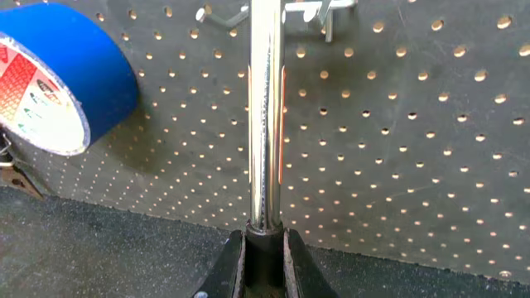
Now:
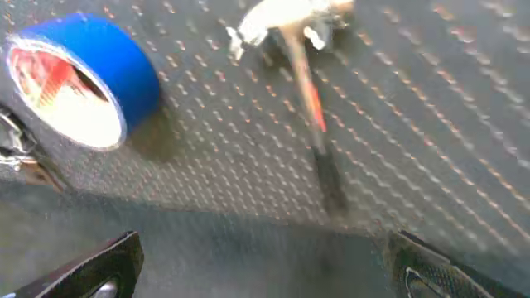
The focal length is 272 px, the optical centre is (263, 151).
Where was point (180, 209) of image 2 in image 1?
[166, 218]
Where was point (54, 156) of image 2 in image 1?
[31, 159]
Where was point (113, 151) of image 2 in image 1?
[92, 154]
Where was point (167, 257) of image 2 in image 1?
[149, 273]
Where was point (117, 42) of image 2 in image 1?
[83, 31]
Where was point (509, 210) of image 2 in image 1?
out of view
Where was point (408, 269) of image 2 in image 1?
on the gripper
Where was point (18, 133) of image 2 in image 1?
out of view
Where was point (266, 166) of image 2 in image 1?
hidden
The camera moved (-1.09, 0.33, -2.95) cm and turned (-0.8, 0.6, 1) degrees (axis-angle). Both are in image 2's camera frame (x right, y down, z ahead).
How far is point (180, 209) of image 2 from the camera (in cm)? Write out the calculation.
Same point in image 1: (166, 218)
Lens distortion: small
With the camera's turn undone = (166, 218) rotated by (0.8, -0.6, -1) degrees = (164, 216)
Shift in x = 164 − 180 = -16 px
Pixels from centre = 164 − 263 = -99 px
Depth = (focal length × move right − pixels from centre × move ahead) ÷ shift = (272 × (-1.09) − (-99) × (-2.95)) ÷ (-16) = (-296.48 − 292.05) ÷ (-16) = -588.53 ÷ (-16) = 36.8 cm
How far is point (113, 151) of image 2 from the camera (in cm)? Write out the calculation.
Same point in image 1: (92, 154)
Lens distortion: small
With the camera's turn undone = (92, 154) rotated by (0.8, -0.6, -1) degrees = (88, 153)
Shift in x = 88 − 113 = -25 px
Pixels from centre = 88 − 263 = -175 px
Depth = (focal length × move right − pixels from centre × move ahead) ÷ shift = (272 × (-1.09) − (-175) × (-2.95)) ÷ (-25) = (-296.48 − 516.25) ÷ (-25) = -812.73 ÷ (-25) = 32.5 cm
